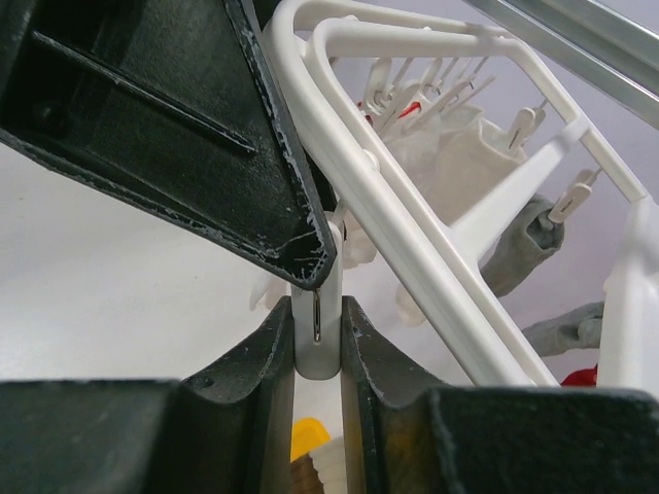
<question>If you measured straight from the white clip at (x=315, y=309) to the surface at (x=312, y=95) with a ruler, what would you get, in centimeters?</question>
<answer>~6.0cm</answer>
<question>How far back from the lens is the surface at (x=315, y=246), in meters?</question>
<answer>Maybe 0.099m.</answer>
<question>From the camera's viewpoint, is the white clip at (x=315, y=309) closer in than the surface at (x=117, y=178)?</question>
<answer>No</answer>
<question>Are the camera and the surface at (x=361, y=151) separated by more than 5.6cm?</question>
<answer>Yes</answer>
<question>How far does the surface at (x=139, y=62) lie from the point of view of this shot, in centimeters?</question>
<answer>I'd say 9.2cm.</answer>
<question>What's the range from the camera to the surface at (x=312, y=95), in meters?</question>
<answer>That's 0.108m.</answer>
